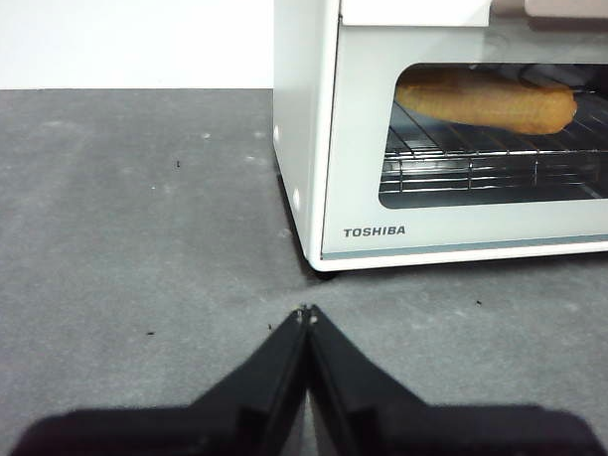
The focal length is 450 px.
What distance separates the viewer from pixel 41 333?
0.276 meters

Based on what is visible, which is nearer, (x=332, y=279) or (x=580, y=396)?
(x=580, y=396)

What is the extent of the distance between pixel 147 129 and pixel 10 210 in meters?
0.202

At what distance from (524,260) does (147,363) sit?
28.5 centimetres

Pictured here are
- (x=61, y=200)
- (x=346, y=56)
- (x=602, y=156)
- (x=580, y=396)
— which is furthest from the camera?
(x=61, y=200)

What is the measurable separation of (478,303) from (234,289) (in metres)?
0.169

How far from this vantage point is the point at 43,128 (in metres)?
0.541

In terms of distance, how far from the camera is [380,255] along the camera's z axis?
0.294m

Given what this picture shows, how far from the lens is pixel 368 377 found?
0.287 ft

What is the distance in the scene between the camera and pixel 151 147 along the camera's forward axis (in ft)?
1.670

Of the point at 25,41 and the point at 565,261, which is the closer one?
the point at 565,261

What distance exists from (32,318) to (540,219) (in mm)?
335

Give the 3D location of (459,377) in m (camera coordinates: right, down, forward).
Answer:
(0.090, 0.086, 0.260)

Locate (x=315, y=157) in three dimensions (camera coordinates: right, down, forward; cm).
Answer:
(0.6, -4.0, 25.5)

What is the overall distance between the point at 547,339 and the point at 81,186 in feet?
1.329

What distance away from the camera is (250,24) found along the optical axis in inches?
26.20

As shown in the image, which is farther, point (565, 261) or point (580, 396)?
point (565, 261)

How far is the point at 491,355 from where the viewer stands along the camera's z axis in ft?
0.901

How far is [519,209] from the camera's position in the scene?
0.962 ft

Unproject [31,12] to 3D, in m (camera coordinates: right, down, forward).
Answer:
(-0.367, -0.291, 0.610)

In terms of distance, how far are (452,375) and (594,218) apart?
15.3 centimetres

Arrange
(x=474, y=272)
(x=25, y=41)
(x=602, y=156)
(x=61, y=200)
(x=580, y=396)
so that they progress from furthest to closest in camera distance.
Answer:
(x=25, y=41)
(x=61, y=200)
(x=474, y=272)
(x=602, y=156)
(x=580, y=396)

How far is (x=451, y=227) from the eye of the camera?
0.293 meters
